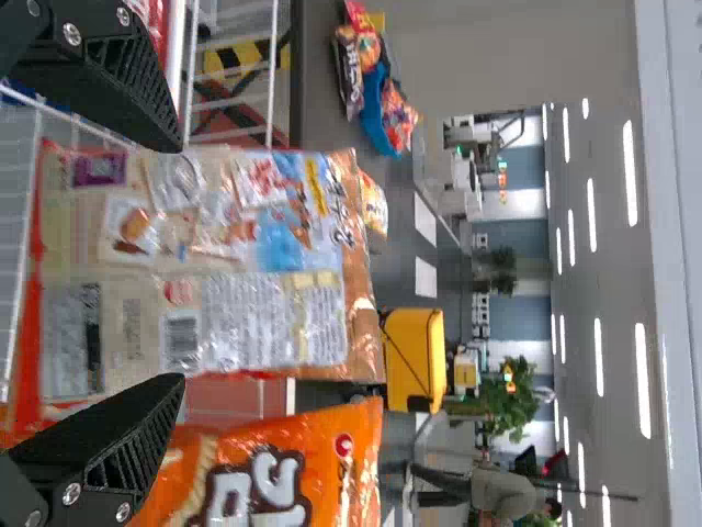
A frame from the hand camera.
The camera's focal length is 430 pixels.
Operator: how far between the orange bag at (x=287, y=468) and the beige bag at (x=240, y=270)
Robot: 11.8 centimetres
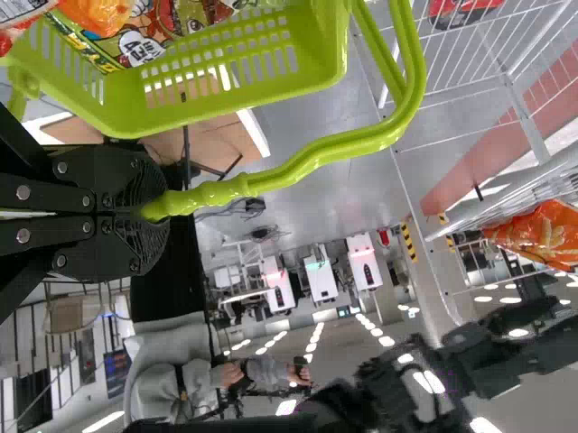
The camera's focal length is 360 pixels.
Operator: how far between point (x=214, y=105) and point (x=128, y=75)
Robot: 9.9 centimetres
